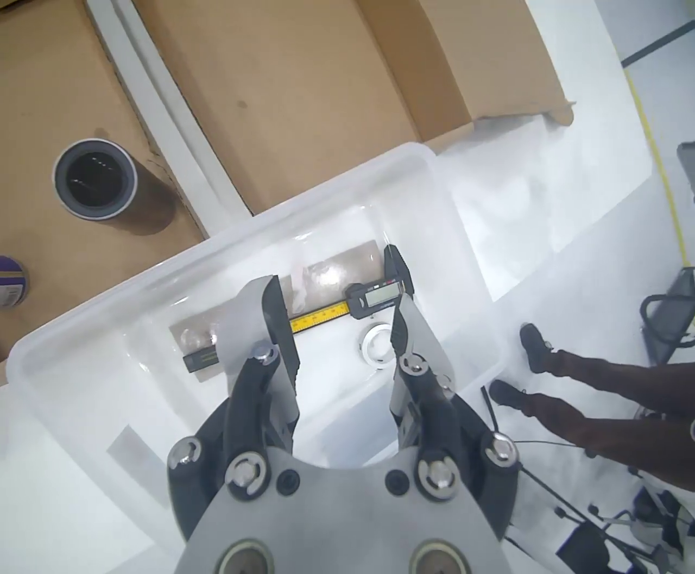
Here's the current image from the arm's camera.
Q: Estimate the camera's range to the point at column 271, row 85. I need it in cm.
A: 23.7 cm.
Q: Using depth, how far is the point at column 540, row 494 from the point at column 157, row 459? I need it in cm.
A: 196.7 cm.
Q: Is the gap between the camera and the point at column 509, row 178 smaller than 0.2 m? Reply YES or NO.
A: NO.
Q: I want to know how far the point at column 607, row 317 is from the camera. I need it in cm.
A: 144.9 cm.
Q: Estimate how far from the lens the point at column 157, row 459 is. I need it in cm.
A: 18.6 cm.
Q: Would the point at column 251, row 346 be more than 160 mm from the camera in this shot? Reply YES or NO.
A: NO.
